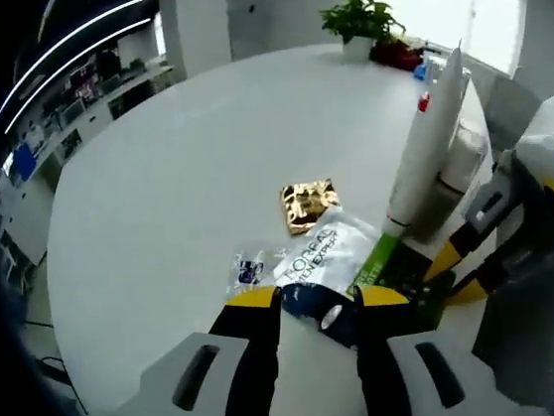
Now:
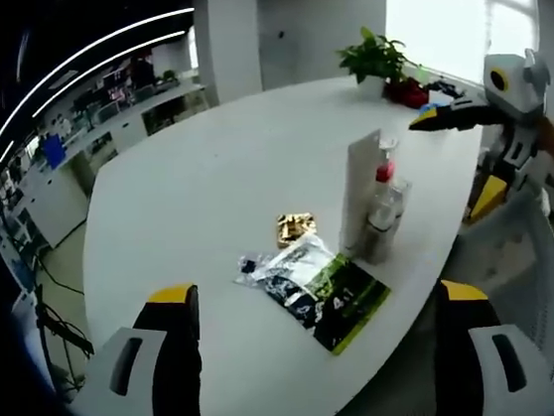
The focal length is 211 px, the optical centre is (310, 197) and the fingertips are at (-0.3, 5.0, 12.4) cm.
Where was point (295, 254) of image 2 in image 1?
[320, 243]
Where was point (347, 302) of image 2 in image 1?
[412, 302]
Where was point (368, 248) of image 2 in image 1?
[430, 221]
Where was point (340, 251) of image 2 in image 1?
[383, 231]
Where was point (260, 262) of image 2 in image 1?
[267, 263]
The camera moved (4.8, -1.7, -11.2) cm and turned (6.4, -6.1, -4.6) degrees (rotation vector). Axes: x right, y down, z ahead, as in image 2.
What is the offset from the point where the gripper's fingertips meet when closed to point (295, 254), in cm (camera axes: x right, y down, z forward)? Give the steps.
In image 1: (320, 243)
Lens distortion: small
With the camera's turn undone = (320, 243) rotated by (-6.4, 6.1, 4.6) degrees = (339, 271)
Disparity in x = 339 - 295 = 44 px
Pixels from centre = 339 - 310 = 29 px
Depth = (focal length × move right - pixels from centre × move ahead) / disparity = (211 × 4.8 - 29 × (-11.2)) / 44 = (1012.8 - (-324.8)) / 44 = 1337.6 / 44 = 30.4 cm
Right of the camera ≈ -2.2 cm
Down from the camera ≈ 8.5 cm
Offset = (right, down, depth) - fingertips = (-2.2, 8.5, 30.4) - (-0.3, 5.0, 12.4) = (-1.9, 3.5, 18.0) cm
Between the fingers? no
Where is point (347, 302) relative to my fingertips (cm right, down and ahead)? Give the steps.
In image 1: (412, 302)
Lens distortion: too large to triangulate
Estimated depth ≈ 24.4 cm
Right of the camera ≈ 4.9 cm
Down from the camera ≈ 13.5 cm
Offset = (right, down, depth) - fingertips = (4.9, 13.5, 24.4) - (-0.3, 5.0, 12.4) = (5.2, 8.5, 12.0) cm
Between the fingers? no
